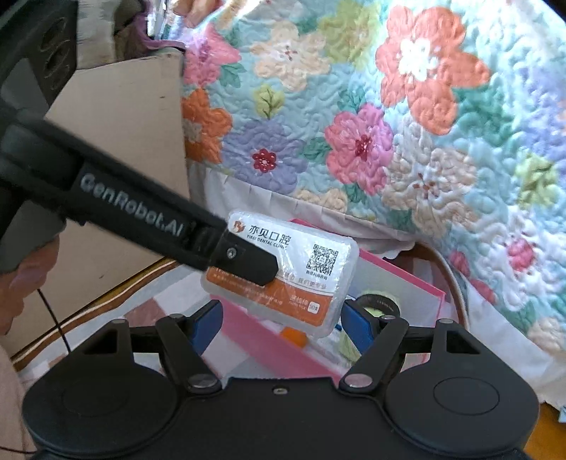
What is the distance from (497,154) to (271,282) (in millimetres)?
279

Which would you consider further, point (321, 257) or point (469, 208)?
point (469, 208)

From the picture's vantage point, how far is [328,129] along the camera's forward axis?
42.6cm

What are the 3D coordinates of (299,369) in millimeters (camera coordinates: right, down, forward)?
(21, 146, 281)

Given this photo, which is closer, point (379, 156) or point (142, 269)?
point (379, 156)

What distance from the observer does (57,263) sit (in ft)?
1.017

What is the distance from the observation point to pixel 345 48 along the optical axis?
342 millimetres

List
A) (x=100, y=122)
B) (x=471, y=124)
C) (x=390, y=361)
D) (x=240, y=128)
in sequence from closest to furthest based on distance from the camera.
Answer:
(x=390, y=361) < (x=471, y=124) < (x=100, y=122) < (x=240, y=128)

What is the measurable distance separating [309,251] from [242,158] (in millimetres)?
388

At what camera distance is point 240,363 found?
0.350 m

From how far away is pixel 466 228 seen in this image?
271 millimetres

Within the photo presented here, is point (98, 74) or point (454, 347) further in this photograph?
point (98, 74)

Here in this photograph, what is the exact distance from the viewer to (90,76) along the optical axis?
0.758 ft

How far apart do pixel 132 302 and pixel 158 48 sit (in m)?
0.493

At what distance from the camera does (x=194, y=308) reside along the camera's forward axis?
417 millimetres

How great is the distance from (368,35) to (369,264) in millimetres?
365

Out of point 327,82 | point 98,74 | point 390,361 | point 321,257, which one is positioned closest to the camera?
point 390,361

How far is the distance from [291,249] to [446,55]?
0.289 metres

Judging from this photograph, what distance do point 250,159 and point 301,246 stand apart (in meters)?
0.376

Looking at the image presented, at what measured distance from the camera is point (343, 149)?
1.395ft

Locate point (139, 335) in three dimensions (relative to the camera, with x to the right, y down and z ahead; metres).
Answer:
(-0.050, 0.033, 0.080)

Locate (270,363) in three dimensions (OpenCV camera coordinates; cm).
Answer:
(-1.3, 16.1, 32.8)

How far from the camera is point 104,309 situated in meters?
0.385
